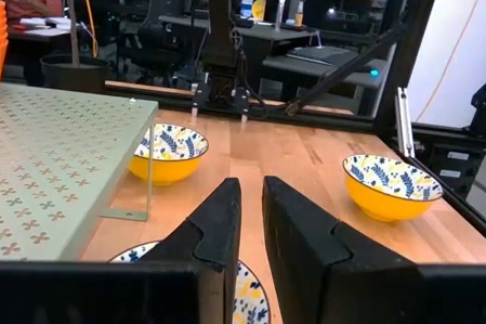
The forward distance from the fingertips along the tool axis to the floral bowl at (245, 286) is 10.5 cm.
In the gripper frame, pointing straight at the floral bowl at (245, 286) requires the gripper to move down.
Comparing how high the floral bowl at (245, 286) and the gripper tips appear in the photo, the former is lower.
